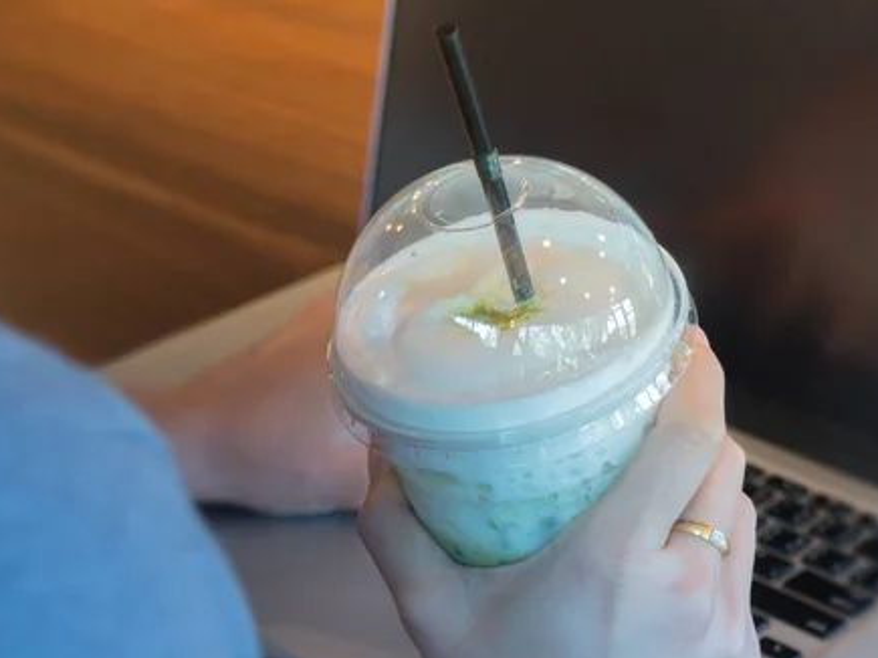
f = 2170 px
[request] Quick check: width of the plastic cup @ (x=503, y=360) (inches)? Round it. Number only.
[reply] 4
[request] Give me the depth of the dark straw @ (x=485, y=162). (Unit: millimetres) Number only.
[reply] 593
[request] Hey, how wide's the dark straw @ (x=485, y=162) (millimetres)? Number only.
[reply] 6
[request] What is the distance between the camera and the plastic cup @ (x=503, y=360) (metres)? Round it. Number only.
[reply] 0.57
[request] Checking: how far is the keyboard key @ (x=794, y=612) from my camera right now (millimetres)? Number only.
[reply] 704
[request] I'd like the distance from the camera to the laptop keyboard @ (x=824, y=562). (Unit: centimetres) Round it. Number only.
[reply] 72
